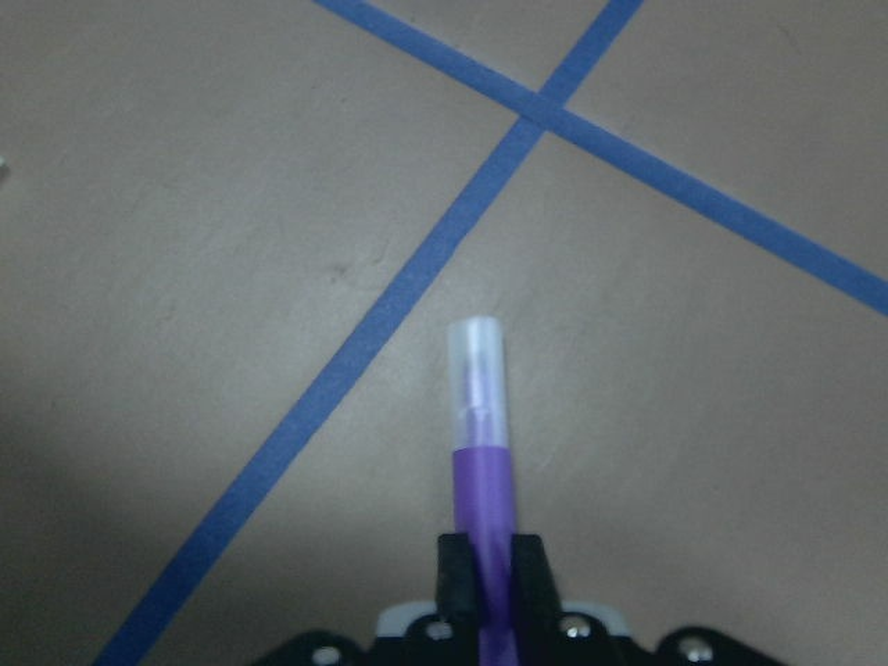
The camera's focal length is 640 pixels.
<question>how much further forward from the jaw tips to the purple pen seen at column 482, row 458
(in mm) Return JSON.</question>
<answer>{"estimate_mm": 6}</answer>
